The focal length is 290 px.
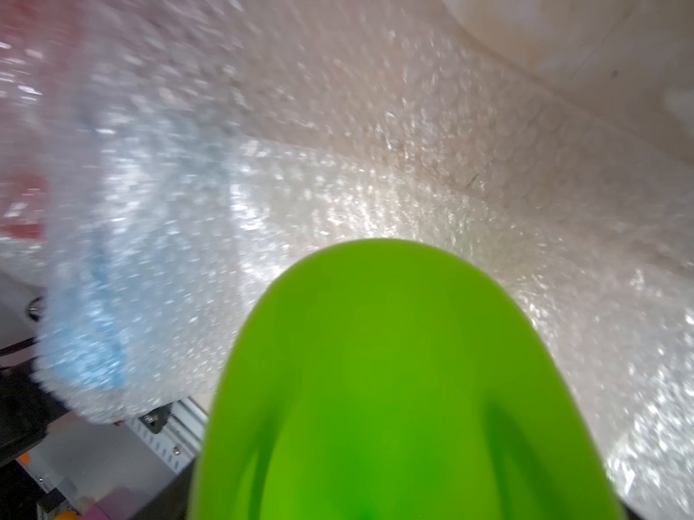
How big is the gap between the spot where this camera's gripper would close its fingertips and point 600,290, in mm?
119

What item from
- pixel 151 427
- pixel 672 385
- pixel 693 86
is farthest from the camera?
pixel 151 427

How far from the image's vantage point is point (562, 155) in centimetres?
12.3

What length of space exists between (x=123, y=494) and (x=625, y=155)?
27.13 inches

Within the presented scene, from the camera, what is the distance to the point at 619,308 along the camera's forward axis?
12.4 centimetres

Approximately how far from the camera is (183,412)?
336 mm

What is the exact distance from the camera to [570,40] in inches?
4.42

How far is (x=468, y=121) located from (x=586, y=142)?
5.2 centimetres

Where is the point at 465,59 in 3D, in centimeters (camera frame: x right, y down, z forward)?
(5.5, -8.7, 13.0)

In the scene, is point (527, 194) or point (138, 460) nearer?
point (527, 194)

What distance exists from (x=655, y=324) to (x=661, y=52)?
0.107m

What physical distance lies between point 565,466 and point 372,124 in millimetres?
179

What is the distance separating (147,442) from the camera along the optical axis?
0.393 metres

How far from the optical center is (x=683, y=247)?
11.2 cm

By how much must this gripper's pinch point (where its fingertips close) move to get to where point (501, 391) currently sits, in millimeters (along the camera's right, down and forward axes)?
(48, -3, 9)

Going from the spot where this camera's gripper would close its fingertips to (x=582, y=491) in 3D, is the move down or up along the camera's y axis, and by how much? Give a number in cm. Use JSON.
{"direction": "down", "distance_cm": 4.5}

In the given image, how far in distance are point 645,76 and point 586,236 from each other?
0.063m

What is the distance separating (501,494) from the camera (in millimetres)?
79

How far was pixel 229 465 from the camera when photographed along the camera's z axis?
72 mm

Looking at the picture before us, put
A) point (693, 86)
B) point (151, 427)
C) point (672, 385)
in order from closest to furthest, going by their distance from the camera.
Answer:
point (693, 86) < point (672, 385) < point (151, 427)

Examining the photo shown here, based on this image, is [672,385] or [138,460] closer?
[672,385]

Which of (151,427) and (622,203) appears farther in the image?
(151,427)

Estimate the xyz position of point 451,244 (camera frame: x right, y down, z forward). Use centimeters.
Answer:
(5.7, -0.8, 15.2)

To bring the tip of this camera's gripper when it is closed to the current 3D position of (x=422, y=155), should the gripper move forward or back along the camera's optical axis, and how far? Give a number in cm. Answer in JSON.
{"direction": "forward", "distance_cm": 5.3}

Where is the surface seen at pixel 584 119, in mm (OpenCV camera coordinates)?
(104, -57, 117)

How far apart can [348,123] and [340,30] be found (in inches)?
1.62

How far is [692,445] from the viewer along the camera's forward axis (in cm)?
12.4
